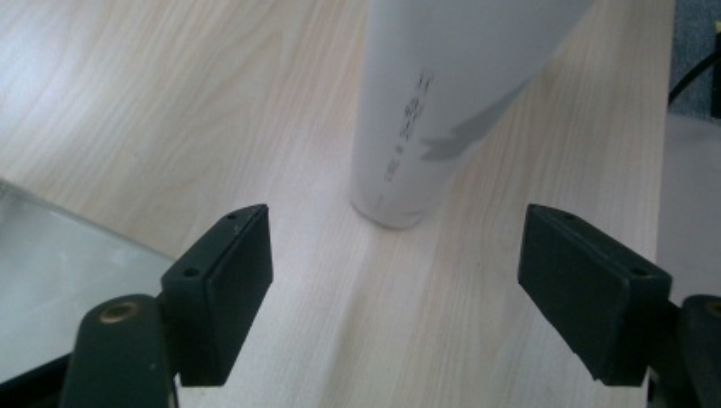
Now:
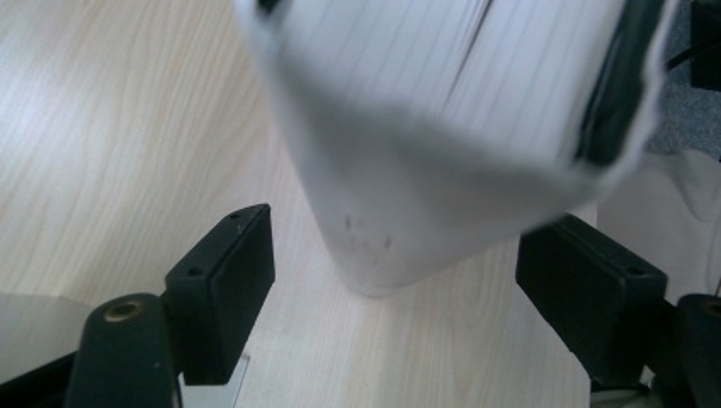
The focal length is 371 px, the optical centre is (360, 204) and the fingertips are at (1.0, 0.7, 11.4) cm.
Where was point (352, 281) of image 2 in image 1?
[367, 205]
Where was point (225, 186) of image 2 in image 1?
[224, 90]
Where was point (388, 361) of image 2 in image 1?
[400, 306]
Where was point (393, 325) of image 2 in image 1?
[410, 265]
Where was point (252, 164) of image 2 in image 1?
[260, 69]
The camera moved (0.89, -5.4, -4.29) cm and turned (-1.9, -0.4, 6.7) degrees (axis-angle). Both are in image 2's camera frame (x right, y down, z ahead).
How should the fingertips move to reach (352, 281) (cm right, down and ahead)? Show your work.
Match in image 1: (367, 205)
Lens distortion: small
With the camera's turn undone = (367, 205) rotated by (1.9, 0.4, -6.7) degrees = (369, 192)
Shift in y = 192 - 281 = -89 px
Pixels from centre = 192 - 204 = -12 px
Depth = (focal length × move down - pixels from centre × move ahead) / shift = (371 × (-5.4) - (-12) × (-4.29)) / (-89) = (-2003.4 - 51.48) / (-89) = -2054.88 / (-89) = 23.1 cm
Right of the camera = (x - centre x) × depth / focal length = (352 - 360) × 23.1 / 371 = -0.5 cm
Down from the camera = (y - centre y) × depth / focal length = (281 - 204) × 23.1 / 371 = 4.8 cm
From the fingertips = (right, down, depth) - fingertips = (-0.5, 4.8, 23.1) - (1.0, 0.7, 11.4) = (-1.5, 4.1, 11.7) cm
Between the fingers? no
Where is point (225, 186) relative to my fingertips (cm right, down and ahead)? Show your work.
Match in image 1: (224, 90)
Lens distortion: small
With the camera's turn undone = (224, 90) rotated by (1.9, 0.4, -6.7) degrees = (212, 93)
Shift in y = 93 - 186 = -93 px
Pixels from centre = 93 - 204 = -111 px
Depth = (focal length × move down - pixels from centre × move ahead) / shift = (371 × (-5.4) - (-111) × (-4.29)) / (-93) = (-2003.4 - 476.19) / (-93) = -2479.59 / (-93) = 26.7 cm
Right of the camera = (x - centre x) × depth / focal length = (225 - 360) × 26.7 / 371 = -9.7 cm
Down from the camera = (y - centre y) × depth / focal length = (186 - 204) × 26.7 / 371 = -1.3 cm
From the fingertips = (right, down, depth) - fingertips = (-9.7, -1.3, 26.7) - (1.0, 0.7, 11.4) = (-10.7, -2.0, 15.3) cm
Between the fingers? no
